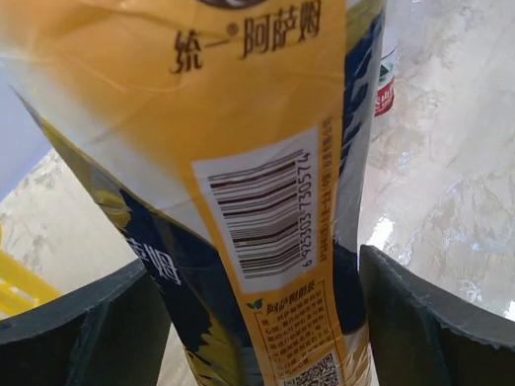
Projected onto the approach axis, the distance from the fingertips to the yellow basket seen at (x=4, y=290) comes to 2.7 cm.
The lateral offset of the yellow basket seen at (x=4, y=290) from the gripper fingertips is 16.2 cm to the left.
